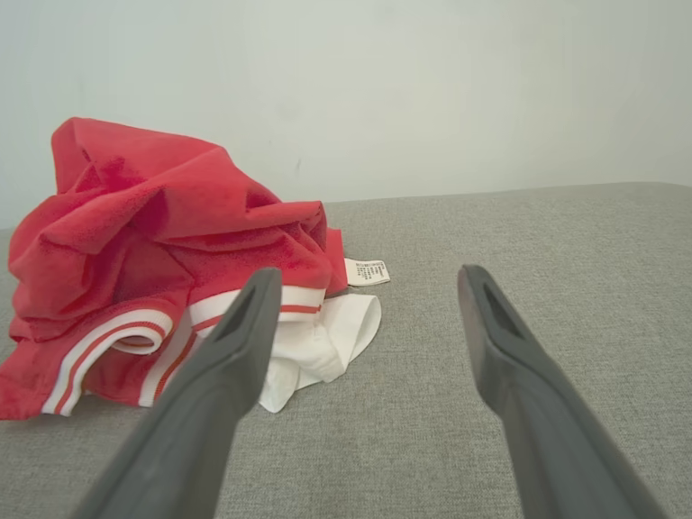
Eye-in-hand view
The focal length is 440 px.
Of the pair the spot at (178, 269) and the spot at (585, 172), the one farther out is the spot at (585, 172).
Of the two, the garment at (150, 252) and the spot at (660, 206), the farther is the spot at (660, 206).
The scene depth at the spot at (314, 367) is 0.232 m.
The spot at (192, 309) sits 0.226 m from the camera.
In camera coordinates, the spot at (332, 43) has a depth of 0.555 m.
The camera's distance to the spot at (271, 147) comes out to 0.624 m.
